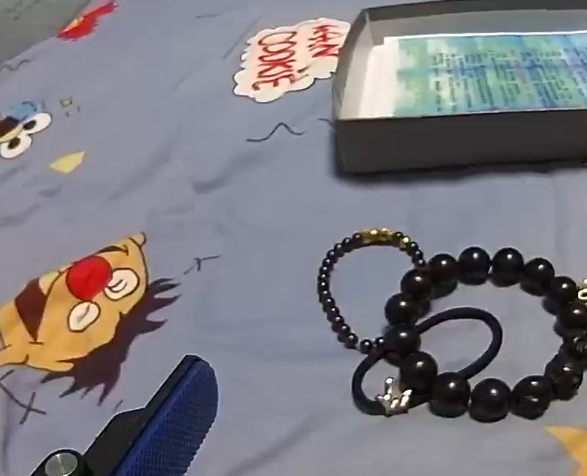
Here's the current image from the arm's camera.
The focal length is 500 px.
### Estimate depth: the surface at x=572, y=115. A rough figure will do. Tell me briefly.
Depth: 9 inches.

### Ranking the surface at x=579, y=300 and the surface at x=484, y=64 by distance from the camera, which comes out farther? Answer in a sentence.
The surface at x=484, y=64 is the more distant one.

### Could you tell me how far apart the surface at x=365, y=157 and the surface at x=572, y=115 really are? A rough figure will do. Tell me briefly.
Somewhere around 5 inches.

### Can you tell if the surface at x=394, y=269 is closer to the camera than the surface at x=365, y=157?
Yes

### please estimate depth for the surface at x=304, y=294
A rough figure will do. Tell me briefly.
Approximately 9 inches.

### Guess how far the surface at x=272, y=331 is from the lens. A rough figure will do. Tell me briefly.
8 inches or so.

